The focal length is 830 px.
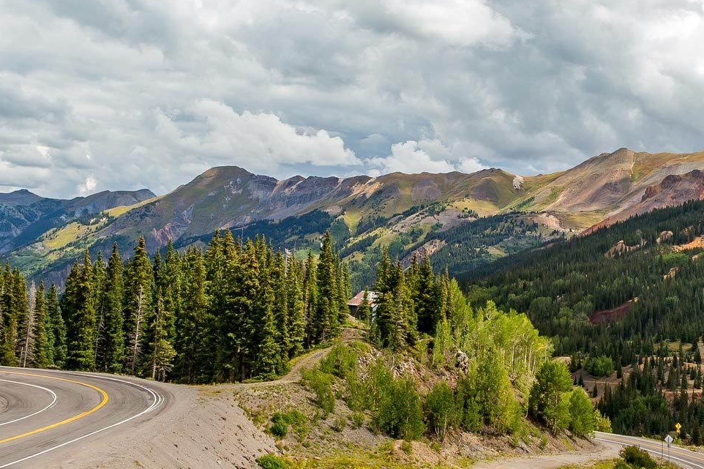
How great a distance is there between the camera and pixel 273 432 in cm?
7587

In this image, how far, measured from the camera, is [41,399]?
67309mm

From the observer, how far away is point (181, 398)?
242 ft

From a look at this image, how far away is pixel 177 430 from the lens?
63.2 m

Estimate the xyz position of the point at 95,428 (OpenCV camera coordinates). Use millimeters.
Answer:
(-17449, 13123, 58670)

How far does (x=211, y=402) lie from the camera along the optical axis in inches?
2898

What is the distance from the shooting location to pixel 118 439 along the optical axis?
56551mm

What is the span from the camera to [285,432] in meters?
76.6

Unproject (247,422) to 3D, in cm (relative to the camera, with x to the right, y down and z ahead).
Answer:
(-891, 1614, 7386)

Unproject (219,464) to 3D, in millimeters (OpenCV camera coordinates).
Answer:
(-9807, 17063, 64020)

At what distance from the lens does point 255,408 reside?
7733 cm

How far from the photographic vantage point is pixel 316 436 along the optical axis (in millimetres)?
79900
